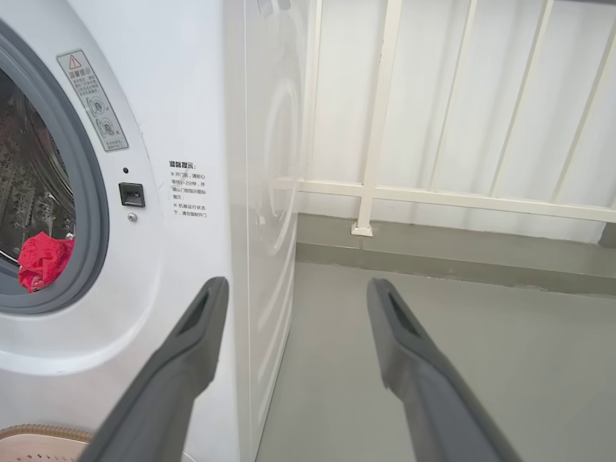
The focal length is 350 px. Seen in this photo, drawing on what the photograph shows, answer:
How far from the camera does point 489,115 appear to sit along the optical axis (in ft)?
3.948

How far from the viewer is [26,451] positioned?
42.6 cm

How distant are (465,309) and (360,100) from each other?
29.18 inches

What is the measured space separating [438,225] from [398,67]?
59.7 cm

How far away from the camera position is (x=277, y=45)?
0.403 m

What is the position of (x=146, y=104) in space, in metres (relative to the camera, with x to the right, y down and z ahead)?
(-0.124, -0.097, 0.268)

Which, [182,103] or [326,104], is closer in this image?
[182,103]

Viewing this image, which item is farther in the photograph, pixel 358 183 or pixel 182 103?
pixel 358 183

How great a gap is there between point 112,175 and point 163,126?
85 millimetres

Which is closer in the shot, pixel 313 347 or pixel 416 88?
pixel 313 347

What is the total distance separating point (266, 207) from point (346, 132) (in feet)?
2.935

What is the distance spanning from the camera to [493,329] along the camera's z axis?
3.118 feet

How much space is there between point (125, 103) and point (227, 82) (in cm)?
9.4

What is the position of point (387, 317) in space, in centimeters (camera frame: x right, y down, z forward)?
(2.0, 2.2, 9.0)

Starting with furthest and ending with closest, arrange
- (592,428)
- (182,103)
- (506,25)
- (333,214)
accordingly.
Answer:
(333,214) > (506,25) > (592,428) > (182,103)

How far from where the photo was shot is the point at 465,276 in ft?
3.879

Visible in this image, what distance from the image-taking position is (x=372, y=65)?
46.35 inches

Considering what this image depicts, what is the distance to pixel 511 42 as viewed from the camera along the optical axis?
112.7 cm

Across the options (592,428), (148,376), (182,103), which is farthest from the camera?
(592,428)

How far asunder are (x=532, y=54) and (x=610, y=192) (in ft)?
1.999

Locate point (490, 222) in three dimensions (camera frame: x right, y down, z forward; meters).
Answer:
(0.690, -0.032, 1.381)

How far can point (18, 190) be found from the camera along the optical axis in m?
0.658

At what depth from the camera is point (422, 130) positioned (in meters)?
1.248
